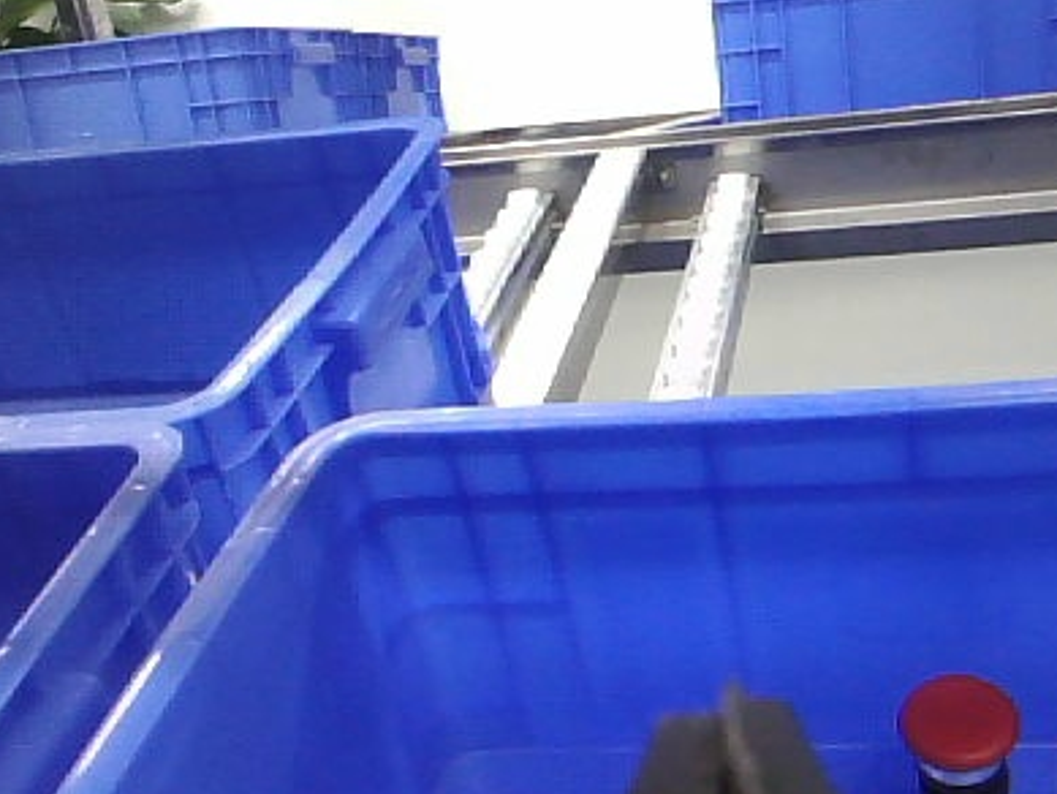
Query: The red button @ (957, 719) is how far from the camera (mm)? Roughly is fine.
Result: That's 437 mm.
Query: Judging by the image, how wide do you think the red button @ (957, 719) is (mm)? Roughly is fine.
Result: 38 mm
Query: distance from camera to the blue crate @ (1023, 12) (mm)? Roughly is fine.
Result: 1399 mm or so.
